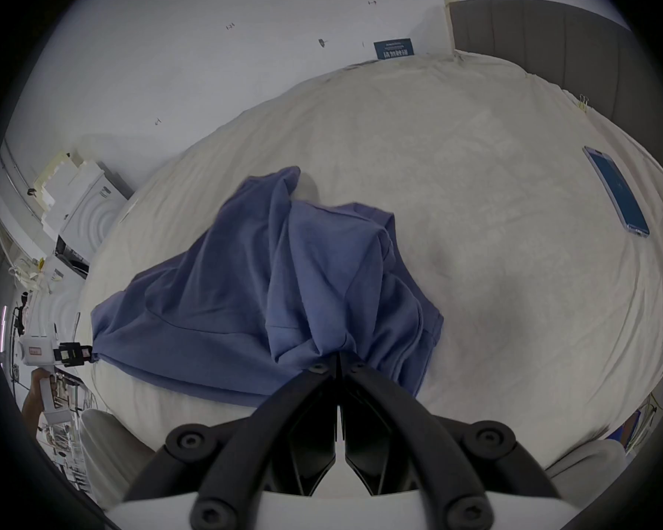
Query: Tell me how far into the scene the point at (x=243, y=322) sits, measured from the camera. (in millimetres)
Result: Roughly 168mm
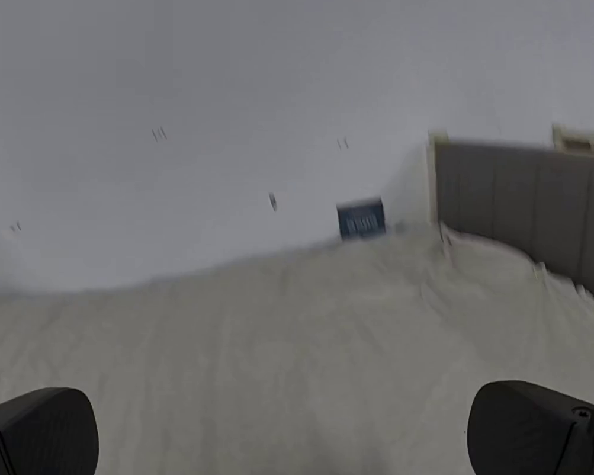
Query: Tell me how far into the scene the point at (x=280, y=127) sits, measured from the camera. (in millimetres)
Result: Roughly 1065mm
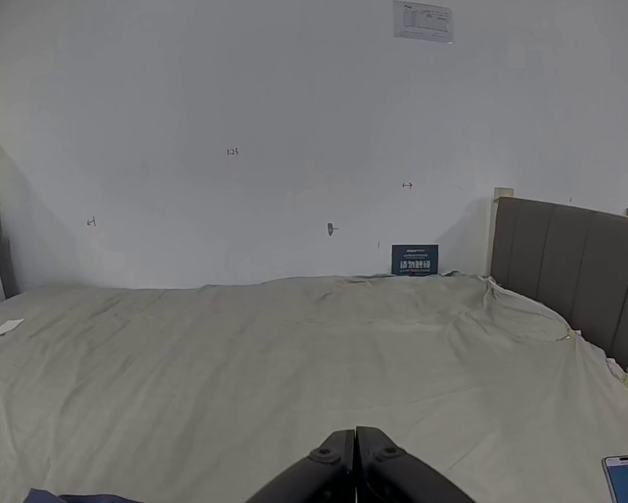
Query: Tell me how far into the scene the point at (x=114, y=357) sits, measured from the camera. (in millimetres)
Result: Roughly 618mm
